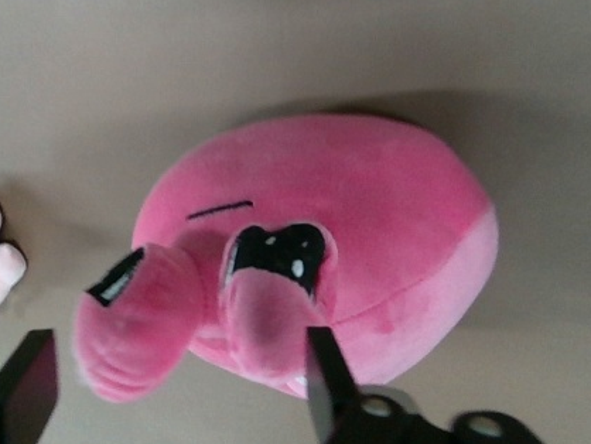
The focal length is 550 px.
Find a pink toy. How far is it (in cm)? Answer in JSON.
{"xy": [344, 222], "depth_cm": 22.1}
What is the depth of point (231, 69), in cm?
35.1
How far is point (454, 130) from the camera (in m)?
0.299
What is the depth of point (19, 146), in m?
0.479
